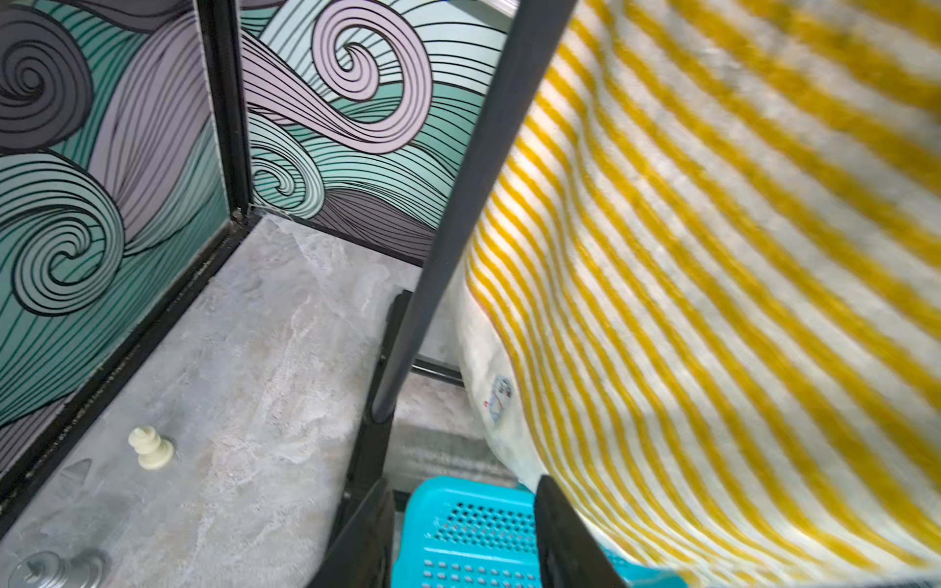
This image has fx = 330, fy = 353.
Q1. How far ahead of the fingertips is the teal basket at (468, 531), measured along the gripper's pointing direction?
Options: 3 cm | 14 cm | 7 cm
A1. 14 cm

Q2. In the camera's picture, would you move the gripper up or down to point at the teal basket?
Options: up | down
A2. down

